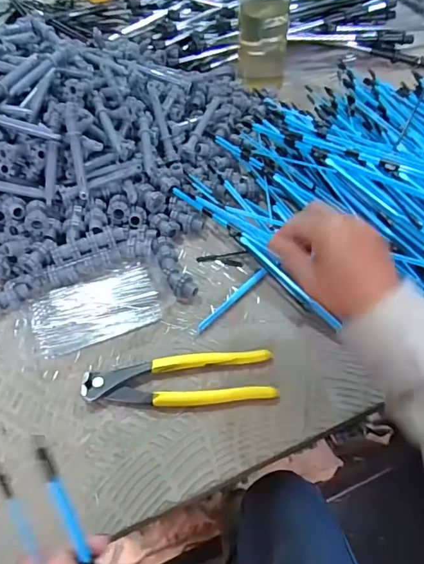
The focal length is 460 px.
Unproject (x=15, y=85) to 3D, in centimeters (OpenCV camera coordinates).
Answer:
(-20.4, -20.4, 47.7)

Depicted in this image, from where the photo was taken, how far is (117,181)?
520mm

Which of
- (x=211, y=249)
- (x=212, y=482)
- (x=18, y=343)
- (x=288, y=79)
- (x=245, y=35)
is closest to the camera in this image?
(x=212, y=482)

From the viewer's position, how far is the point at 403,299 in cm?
31.9

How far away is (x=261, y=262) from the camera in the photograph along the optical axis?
0.470m

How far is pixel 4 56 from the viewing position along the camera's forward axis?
19.66 inches

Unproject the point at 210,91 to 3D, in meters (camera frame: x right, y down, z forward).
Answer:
(-0.002, -0.259, 0.627)

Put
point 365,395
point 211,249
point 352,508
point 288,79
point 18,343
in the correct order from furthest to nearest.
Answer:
point 352,508
point 288,79
point 211,249
point 18,343
point 365,395

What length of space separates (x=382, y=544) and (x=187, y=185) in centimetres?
90.8

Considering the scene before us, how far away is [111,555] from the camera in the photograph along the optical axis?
0.847m

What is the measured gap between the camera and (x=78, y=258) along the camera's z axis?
467mm

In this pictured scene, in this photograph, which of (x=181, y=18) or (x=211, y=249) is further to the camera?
(x=181, y=18)

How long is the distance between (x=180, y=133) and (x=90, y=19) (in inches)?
14.04

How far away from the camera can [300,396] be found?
1.299ft

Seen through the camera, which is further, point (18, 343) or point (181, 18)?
point (181, 18)

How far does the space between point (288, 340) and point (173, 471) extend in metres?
0.155

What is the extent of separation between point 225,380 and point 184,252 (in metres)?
0.155

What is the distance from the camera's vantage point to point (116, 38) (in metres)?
0.746

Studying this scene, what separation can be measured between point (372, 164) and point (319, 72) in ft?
0.981

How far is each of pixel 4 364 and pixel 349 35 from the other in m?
0.640

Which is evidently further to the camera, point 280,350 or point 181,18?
point 181,18

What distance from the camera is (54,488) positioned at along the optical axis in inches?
8.84

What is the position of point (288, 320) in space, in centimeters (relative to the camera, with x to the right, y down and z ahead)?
(7.4, 3.8, 44.5)
